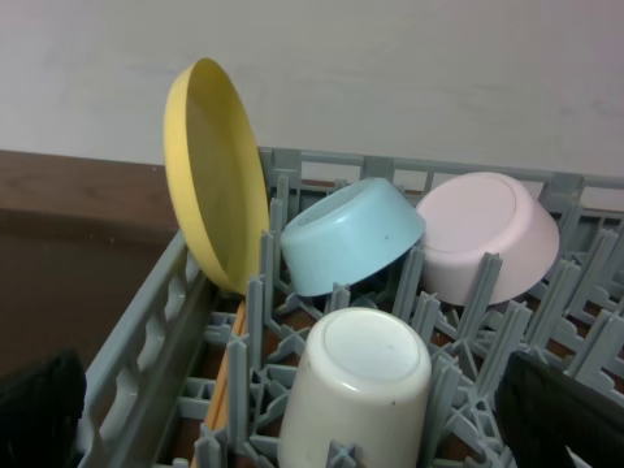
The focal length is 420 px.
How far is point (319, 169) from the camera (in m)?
0.481
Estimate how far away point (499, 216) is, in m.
0.321
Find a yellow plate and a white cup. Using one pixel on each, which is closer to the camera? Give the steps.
Yellow plate: at (211, 156), depth ≈ 33.8 cm
White cup: at (362, 381), depth ≈ 17.4 cm
Depths: 17.4 < 33.8
Closer to the camera: white cup
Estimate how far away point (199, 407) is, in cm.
27.0
